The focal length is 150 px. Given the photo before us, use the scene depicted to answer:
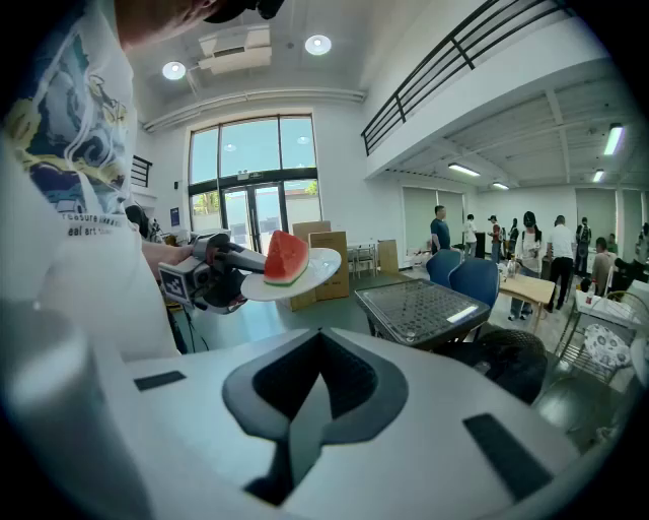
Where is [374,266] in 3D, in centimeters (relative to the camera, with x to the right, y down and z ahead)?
(124.1, 29.8, 360.5)

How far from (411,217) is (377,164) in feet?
7.164

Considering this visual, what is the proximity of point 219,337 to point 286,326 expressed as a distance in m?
0.870

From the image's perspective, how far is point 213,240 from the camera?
0.745 feet

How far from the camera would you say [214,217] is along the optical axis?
3.535 meters

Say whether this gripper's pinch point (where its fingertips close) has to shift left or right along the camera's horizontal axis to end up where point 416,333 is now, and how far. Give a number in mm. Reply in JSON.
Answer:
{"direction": "right", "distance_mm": 394}

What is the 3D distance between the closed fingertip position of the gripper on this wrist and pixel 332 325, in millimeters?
1817

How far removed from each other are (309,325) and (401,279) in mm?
2454

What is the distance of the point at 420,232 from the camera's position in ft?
14.615

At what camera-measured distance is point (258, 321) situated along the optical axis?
190.3 cm

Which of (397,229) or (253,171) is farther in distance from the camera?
(397,229)

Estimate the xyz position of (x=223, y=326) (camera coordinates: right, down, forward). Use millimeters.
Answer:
(-1367, 989, 1769)

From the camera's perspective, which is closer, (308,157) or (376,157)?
(376,157)

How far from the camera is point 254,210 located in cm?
369.5

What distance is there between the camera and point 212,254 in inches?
8.79

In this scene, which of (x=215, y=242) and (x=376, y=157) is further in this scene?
(x=376, y=157)

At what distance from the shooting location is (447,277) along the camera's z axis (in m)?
1.250

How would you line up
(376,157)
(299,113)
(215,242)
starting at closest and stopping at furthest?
(215,242), (376,157), (299,113)

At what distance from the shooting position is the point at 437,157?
2680 millimetres

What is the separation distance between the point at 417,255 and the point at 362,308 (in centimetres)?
439.8

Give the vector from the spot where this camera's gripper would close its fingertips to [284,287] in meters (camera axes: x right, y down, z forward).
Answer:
(-0.043, -0.010, 0.085)

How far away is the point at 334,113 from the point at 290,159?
1898 mm

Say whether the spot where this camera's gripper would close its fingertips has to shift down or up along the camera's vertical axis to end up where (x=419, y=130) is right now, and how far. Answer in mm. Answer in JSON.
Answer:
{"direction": "up", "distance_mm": 1903}

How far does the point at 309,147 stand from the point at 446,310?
14.864 feet

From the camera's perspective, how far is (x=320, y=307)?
7.302 ft

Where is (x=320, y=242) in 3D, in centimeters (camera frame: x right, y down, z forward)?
(-4.0, -18.6, 234.3)

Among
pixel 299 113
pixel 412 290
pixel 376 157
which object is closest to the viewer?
pixel 412 290
